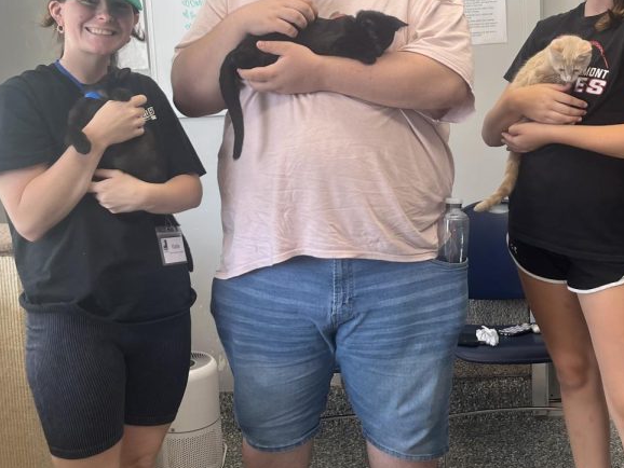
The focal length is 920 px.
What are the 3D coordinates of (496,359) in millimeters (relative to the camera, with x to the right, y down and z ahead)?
(509, 346, 2524)

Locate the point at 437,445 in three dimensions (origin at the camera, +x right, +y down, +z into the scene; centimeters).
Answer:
(27, 45, 196)

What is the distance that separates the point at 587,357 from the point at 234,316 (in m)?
0.80

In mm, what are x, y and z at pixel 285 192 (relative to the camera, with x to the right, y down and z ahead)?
(-49, -80, 1750)

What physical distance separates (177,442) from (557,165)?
59.9 inches

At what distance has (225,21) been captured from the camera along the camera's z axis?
5.50ft

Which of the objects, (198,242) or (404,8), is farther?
(198,242)

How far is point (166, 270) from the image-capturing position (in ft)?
5.43

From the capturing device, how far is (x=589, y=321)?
1.90 metres

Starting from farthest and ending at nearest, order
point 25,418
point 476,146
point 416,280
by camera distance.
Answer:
point 476,146
point 25,418
point 416,280

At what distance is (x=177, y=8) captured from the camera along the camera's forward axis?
2927 mm

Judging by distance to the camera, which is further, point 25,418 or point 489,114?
point 25,418

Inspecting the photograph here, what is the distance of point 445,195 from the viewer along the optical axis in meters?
1.86

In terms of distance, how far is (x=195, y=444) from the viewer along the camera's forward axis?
9.30ft

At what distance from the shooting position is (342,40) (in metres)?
1.63

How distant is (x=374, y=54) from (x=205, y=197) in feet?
4.86

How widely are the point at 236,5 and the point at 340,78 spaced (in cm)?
28

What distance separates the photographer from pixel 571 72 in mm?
1772

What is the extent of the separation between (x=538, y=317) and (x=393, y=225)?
1.63ft

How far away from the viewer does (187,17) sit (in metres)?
2.93

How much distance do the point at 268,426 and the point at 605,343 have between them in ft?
2.38

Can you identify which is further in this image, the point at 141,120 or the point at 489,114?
the point at 489,114

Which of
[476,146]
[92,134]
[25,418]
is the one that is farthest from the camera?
[476,146]
